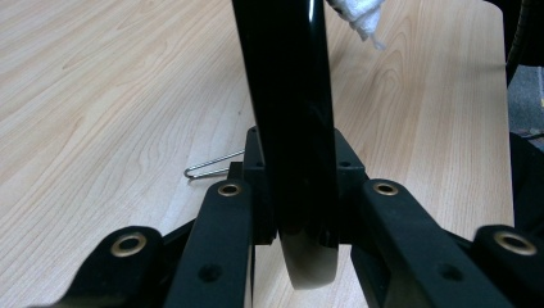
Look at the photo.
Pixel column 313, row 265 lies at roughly 3.4 in from the camera.
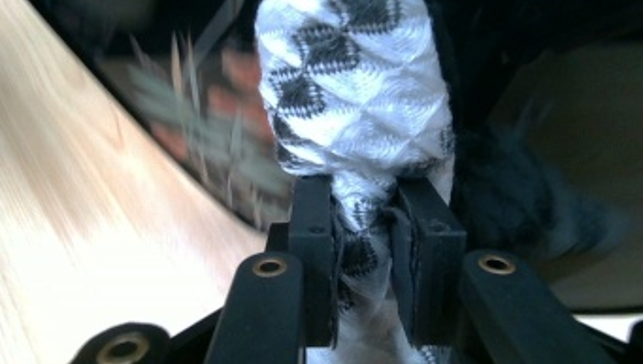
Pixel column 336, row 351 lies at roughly 3.7 in from the camera.
